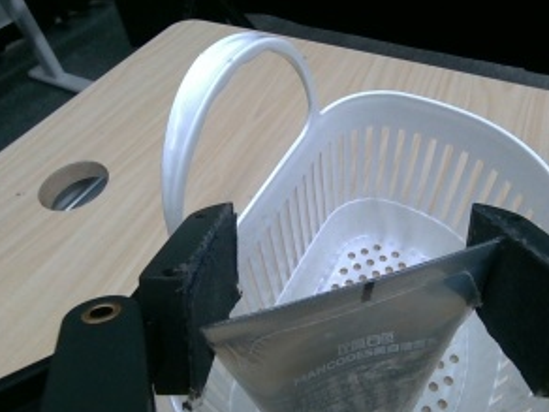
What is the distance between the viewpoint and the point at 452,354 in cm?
19.4

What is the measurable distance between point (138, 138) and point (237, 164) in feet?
0.301

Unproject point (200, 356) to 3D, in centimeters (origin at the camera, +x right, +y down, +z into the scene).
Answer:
(-1.4, 2.8, 7.8)

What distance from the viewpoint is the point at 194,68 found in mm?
109

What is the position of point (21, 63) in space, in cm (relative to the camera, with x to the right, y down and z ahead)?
(-100.4, -57.2, 173.2)

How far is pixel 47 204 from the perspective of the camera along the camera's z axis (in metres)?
0.312

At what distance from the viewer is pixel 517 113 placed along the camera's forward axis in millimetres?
318

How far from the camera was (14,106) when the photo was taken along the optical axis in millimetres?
1546

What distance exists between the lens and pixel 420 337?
0.076m

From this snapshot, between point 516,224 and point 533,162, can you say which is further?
point 533,162

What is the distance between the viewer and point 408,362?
81mm

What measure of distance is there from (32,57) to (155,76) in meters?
1.673

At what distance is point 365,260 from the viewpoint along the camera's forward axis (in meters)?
0.241

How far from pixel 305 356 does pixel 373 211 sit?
0.175 meters

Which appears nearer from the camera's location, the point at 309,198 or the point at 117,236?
the point at 309,198

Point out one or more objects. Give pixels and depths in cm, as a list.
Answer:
- flat silvery foil packet (341, 347): 7.4 cm
- white slotted plastic basket (405, 168): 21.0 cm

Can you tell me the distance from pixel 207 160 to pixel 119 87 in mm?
141

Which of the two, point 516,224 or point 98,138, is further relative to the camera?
point 98,138
